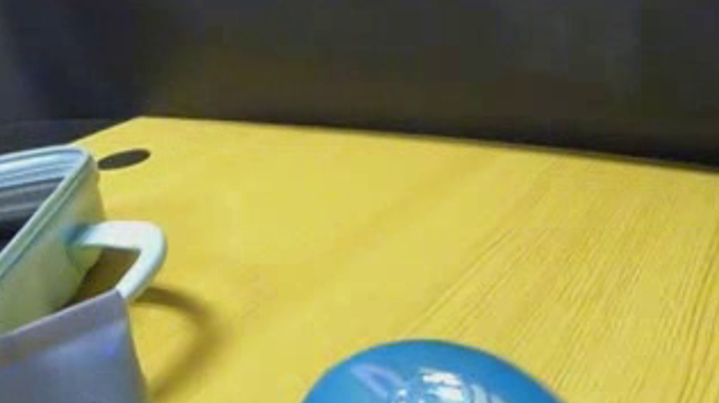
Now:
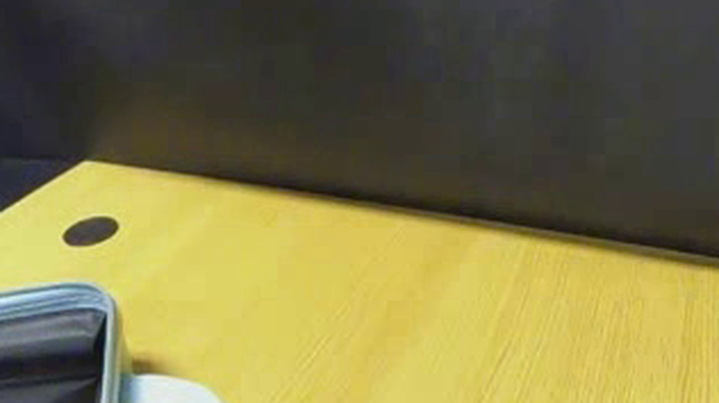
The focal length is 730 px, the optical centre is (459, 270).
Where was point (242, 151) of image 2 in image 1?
[275, 82]
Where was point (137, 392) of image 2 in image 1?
[92, 234]
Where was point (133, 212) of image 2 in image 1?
[167, 144]
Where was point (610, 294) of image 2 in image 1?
[638, 196]
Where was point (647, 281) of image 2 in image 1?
[682, 187]
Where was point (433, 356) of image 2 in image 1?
[424, 239]
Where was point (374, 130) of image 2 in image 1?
[397, 47]
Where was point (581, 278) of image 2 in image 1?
[608, 184]
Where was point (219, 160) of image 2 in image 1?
[254, 94]
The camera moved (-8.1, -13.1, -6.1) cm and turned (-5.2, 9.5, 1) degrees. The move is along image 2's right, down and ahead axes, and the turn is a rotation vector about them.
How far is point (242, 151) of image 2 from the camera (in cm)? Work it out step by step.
Match in image 1: (275, 82)
Lens distortion: too large to triangulate
Depth: about 67.1 cm
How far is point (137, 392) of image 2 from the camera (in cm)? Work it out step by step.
Match in image 1: (92, 234)
Lens distortion: too large to triangulate
Depth: about 39.2 cm
